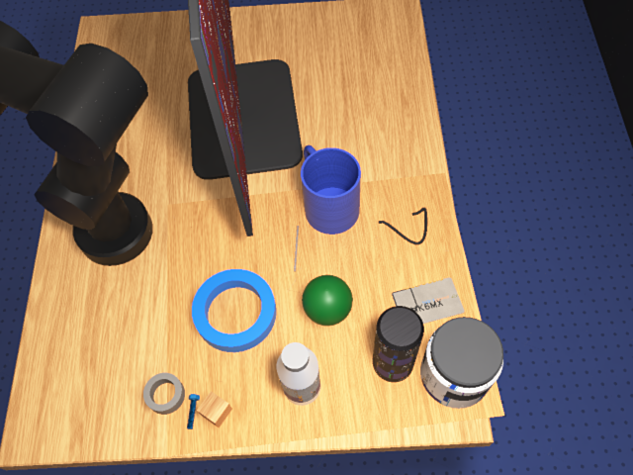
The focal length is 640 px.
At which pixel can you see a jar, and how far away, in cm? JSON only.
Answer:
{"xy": [461, 362], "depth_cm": 72.2}

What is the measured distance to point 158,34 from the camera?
1.124 metres

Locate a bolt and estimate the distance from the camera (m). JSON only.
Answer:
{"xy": [192, 410], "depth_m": 0.800}

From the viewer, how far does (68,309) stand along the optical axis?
2.896 feet

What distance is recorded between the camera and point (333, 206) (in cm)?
85.2

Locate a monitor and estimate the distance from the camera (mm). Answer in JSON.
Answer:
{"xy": [257, 103], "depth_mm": 1028}

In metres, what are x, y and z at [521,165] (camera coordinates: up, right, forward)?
(0.223, 0.638, 1.993)

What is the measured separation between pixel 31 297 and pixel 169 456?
1.004 ft

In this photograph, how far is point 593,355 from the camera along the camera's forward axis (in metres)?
1.700

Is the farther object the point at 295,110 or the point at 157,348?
the point at 295,110

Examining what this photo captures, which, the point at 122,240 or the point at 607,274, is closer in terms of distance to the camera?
the point at 122,240

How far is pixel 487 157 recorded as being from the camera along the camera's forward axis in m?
2.012

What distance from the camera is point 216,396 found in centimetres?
78.8

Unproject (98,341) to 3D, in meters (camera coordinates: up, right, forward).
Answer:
(-0.140, -0.292, 0.858)

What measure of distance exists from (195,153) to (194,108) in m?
0.090

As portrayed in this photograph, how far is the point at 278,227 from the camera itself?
36.61 inches

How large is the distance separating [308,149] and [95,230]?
30.8 cm

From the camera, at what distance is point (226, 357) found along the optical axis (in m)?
0.840

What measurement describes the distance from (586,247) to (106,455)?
4.932 ft

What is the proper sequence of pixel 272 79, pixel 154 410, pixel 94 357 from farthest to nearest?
1. pixel 272 79
2. pixel 94 357
3. pixel 154 410
